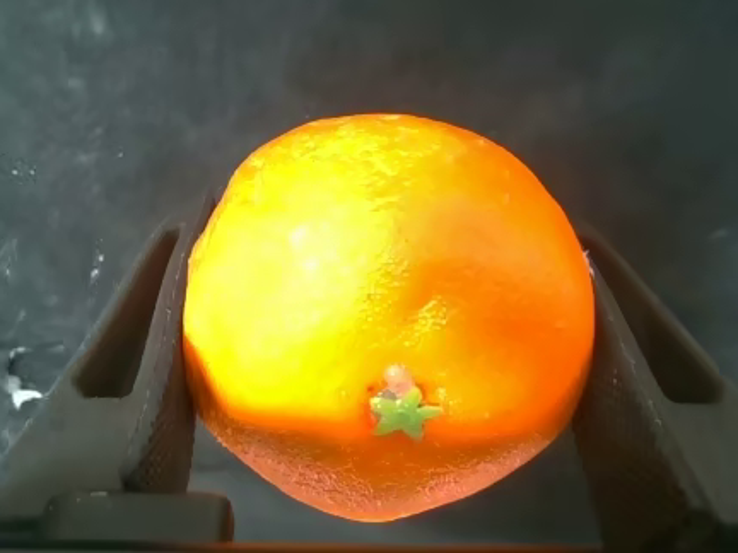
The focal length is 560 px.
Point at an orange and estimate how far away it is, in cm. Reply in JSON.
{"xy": [392, 297], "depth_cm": 8.1}
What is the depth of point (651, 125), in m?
0.155
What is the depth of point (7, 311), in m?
0.182
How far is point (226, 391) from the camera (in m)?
0.090
